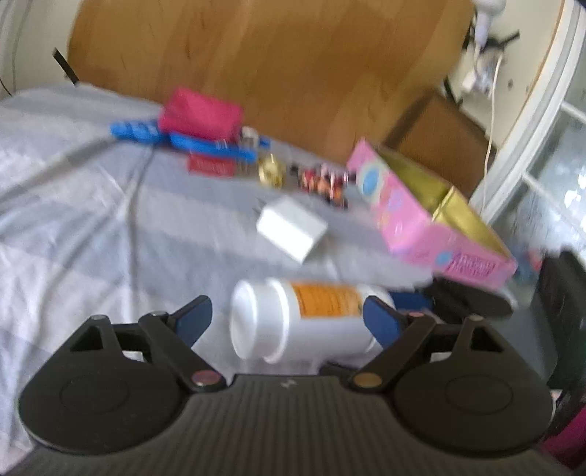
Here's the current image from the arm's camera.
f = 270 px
How far away does pixel (155,122) sit from the point where this was shot? Answer in meters. No need to be exact.

About 0.30 metres.

Compute the depth of the open pink tin box seen at (433,227) in camera coordinates. Answer in meters. No need to be exact.

About 0.28 metres.

whats closer to the camera pixel (237,166) or the white pill bottle seen at (304,319)

The white pill bottle seen at (304,319).

How much distance separates the camera from pixel (284,157)? Answer in meters. No need to be exact.

About 0.43 metres.

